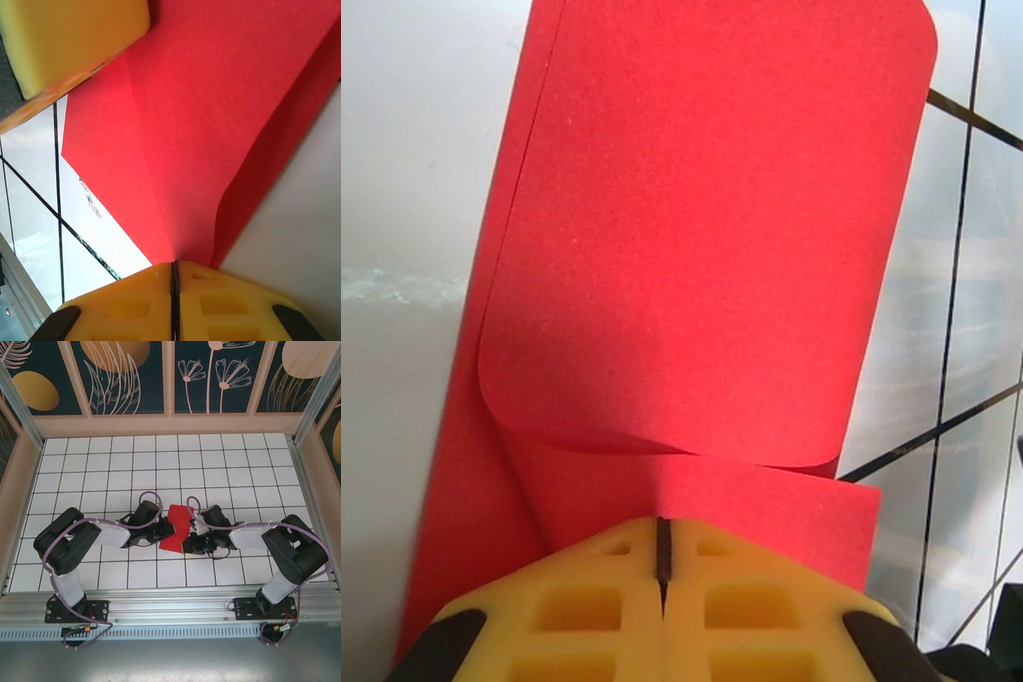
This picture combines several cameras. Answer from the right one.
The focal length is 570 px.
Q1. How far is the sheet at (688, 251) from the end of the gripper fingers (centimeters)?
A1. 4.9 cm.

